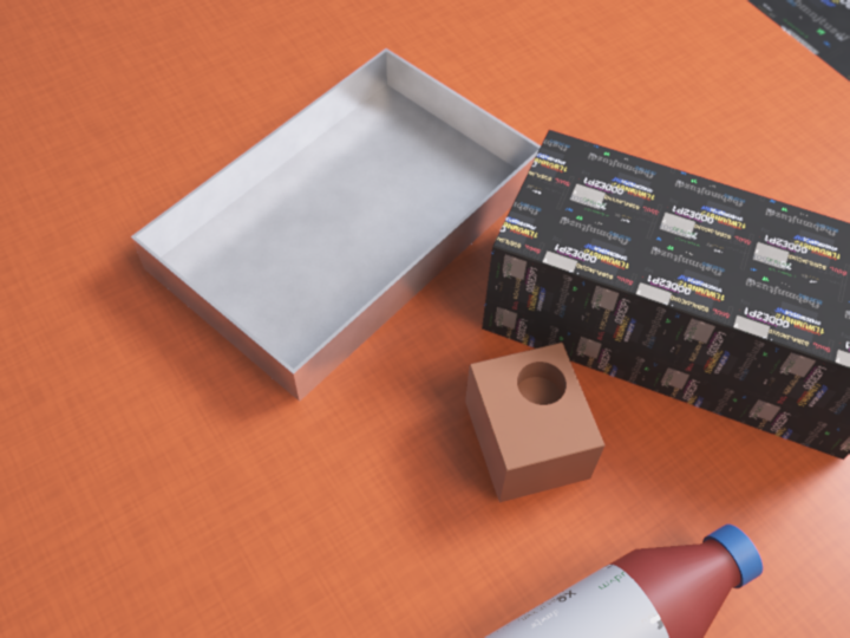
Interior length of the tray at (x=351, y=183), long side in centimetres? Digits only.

22.9

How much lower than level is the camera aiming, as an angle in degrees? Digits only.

57

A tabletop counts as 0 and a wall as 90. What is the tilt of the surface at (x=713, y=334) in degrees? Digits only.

90

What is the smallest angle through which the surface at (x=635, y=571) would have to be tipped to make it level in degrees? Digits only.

33

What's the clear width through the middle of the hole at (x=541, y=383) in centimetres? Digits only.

2.8

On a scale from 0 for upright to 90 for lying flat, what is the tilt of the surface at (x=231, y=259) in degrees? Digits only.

90

